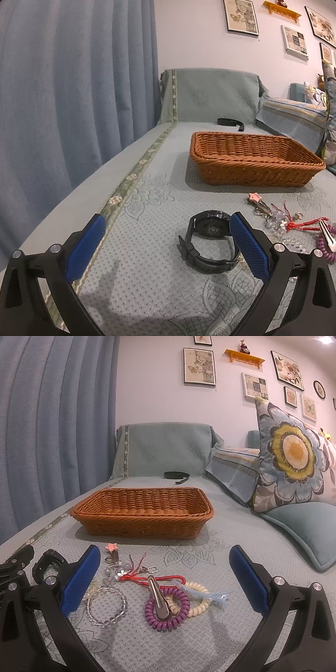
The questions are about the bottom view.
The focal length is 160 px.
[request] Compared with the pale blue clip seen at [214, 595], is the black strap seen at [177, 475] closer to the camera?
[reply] No
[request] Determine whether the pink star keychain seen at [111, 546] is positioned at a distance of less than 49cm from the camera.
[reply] Yes
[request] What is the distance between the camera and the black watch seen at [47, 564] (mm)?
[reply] Close to 192mm.
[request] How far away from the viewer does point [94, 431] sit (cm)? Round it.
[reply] 93cm or so.
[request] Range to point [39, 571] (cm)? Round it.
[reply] About 17cm.
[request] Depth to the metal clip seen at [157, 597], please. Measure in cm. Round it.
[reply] The depth is 16cm.
